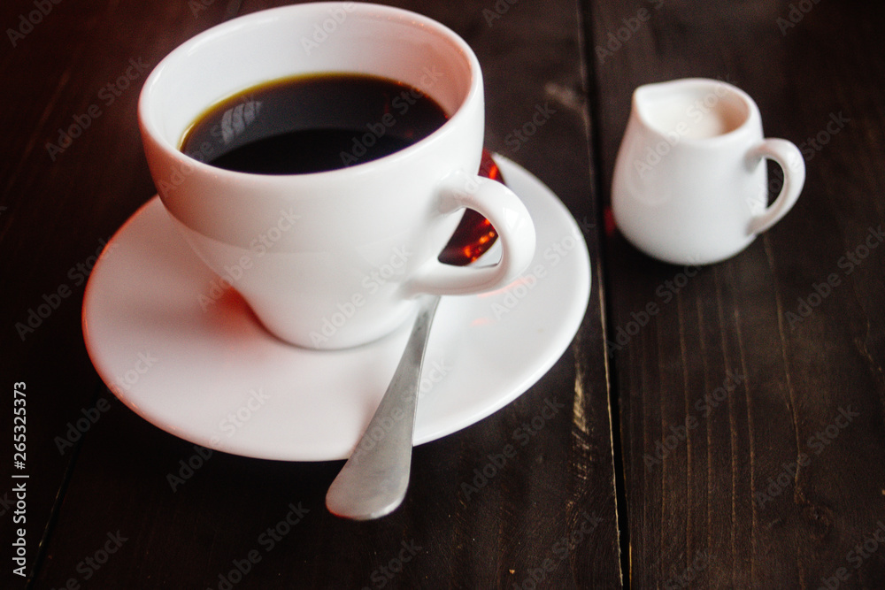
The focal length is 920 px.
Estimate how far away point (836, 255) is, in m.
0.332
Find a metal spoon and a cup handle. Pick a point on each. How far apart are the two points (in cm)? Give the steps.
Metal spoon: at (400, 399), depth ≈ 25.5 cm
Cup handle: at (505, 229), depth ≈ 24.7 cm
Offset across the image ≈ 5.5 cm
Depth offset = 25.5 - 24.7 = 0.8 cm
Total distance = sqrt(offset across the image^2 + depth offset^2) = sqrt(5.5^2 + 0.8^2) = 5.6 cm
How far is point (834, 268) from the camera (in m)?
0.328
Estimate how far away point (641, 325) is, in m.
0.311
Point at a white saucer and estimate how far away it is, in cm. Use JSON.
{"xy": [313, 386], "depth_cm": 26.5}
